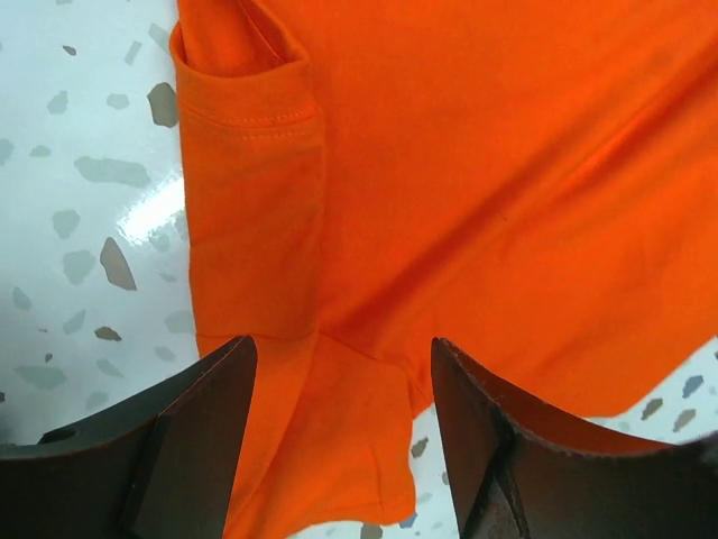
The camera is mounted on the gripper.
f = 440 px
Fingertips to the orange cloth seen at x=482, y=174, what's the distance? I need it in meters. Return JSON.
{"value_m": 0.132}
